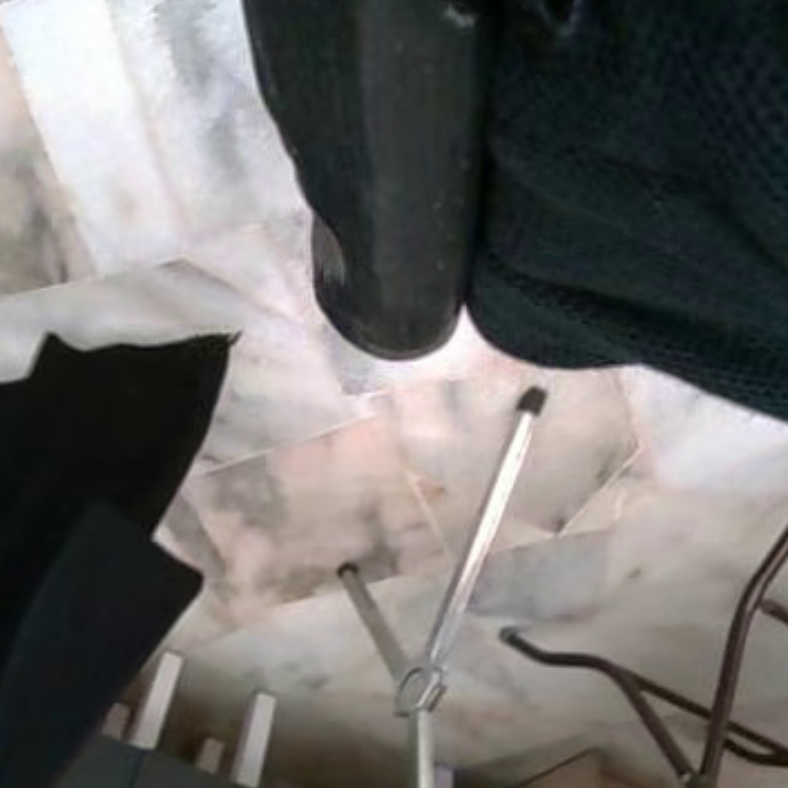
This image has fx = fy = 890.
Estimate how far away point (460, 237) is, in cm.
7.9
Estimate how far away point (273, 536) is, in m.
1.277
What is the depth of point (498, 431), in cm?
110.8
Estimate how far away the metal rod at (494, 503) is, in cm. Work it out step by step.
Real size ≈ 33.9 cm
Opposite edges: (431, 666), (538, 390)
Size in the image = sqrt((538 - 431)^2 + (666 - 390)^2) = 296 px
Depth = focal length * real size / size in the image = 890 * 33.9 / 296 = 101.9 cm
